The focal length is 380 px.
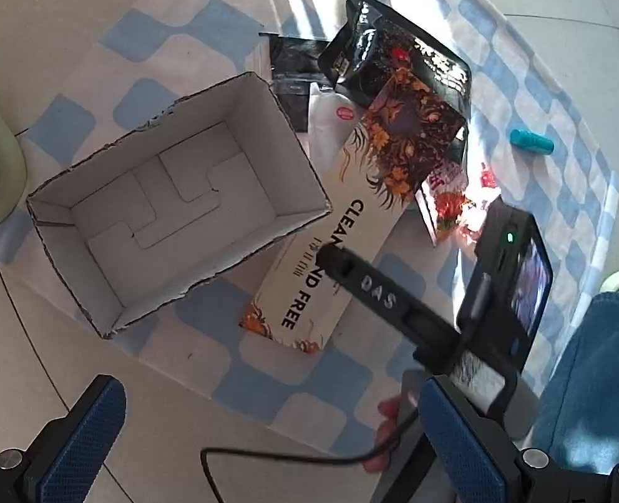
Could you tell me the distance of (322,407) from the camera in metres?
0.35

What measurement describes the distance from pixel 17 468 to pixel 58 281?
24.3cm

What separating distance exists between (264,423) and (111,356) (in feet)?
0.50

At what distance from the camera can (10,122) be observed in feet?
0.77

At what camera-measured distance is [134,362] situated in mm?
284

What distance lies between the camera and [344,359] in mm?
352

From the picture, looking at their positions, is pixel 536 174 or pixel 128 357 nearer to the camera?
pixel 128 357

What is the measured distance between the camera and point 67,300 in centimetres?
26.1

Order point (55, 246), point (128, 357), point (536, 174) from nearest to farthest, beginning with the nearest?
point (55, 246) → point (128, 357) → point (536, 174)

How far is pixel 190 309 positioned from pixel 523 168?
43.6 cm

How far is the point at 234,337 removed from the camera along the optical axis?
1.031 ft

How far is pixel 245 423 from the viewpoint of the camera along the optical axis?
32.5 centimetres

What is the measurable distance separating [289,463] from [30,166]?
0.36m

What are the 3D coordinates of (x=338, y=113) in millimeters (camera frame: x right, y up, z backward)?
(27, 120, -322)

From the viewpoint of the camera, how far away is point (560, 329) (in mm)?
492

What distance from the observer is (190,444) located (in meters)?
0.31

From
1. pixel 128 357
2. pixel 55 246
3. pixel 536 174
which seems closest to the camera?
pixel 55 246

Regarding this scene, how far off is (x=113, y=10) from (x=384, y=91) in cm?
25.5

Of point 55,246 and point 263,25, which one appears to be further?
point 263,25

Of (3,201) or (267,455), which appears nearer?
(3,201)

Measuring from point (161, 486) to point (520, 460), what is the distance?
342 millimetres

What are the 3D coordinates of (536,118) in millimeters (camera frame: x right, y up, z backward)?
(329, 192, -461)

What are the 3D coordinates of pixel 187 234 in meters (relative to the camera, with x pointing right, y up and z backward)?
(-0.094, 0.013, -0.289)
